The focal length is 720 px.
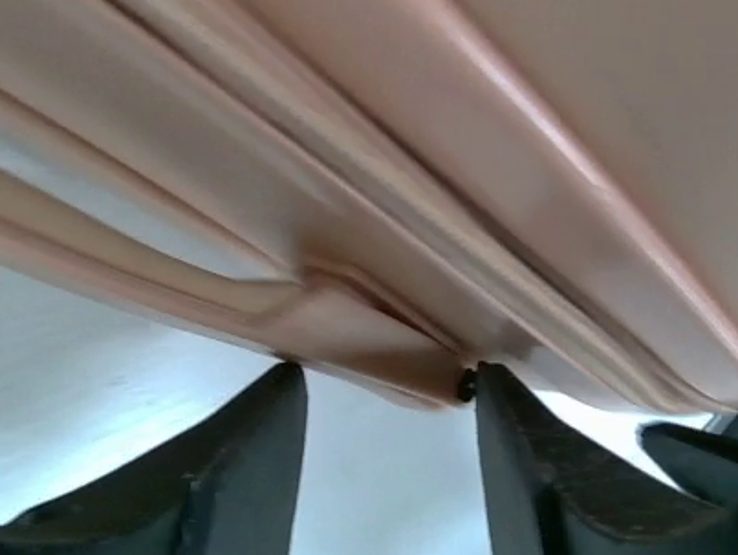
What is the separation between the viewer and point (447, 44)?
0.08m

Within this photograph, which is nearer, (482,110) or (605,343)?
(482,110)

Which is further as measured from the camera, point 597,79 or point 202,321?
point 202,321

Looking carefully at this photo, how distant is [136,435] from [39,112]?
0.10 m

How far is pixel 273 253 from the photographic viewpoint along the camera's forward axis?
5.40 inches

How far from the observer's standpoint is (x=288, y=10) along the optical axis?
82 millimetres

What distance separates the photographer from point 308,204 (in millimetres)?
114

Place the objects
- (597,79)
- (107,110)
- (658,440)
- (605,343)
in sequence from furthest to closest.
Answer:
(658,440)
(605,343)
(107,110)
(597,79)

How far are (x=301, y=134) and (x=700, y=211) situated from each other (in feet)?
0.18

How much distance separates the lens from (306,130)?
95mm

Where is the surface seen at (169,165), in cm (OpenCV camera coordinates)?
(-3.1, -1.8, 11.6)

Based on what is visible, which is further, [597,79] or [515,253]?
[515,253]

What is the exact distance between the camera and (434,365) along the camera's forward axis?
0.15m

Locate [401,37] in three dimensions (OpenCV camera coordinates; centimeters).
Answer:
(0.4, -2.7, 8.1)

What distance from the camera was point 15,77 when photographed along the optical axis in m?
0.10

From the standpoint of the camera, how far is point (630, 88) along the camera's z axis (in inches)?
3.14

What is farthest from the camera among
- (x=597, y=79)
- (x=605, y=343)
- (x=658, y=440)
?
(x=658, y=440)

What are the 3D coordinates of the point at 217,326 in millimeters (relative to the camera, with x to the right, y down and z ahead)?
(-27, 9, 133)

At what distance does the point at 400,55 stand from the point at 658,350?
3.03 inches

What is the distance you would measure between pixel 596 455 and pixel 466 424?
175mm

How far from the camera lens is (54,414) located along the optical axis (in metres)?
0.17

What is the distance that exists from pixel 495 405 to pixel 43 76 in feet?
0.27
